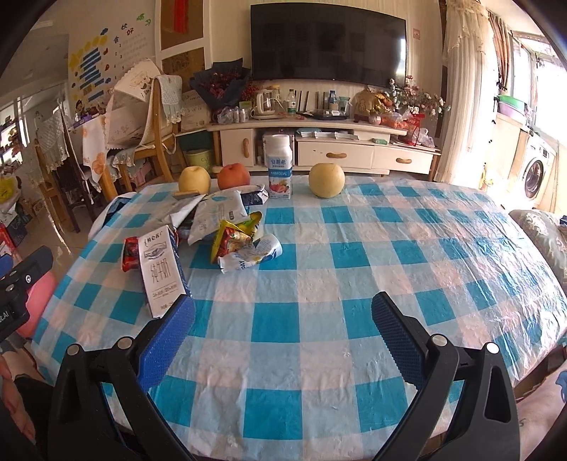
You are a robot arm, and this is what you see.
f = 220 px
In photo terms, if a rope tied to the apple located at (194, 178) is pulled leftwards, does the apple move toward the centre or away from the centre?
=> Away from the centre.
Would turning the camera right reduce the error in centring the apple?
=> No.
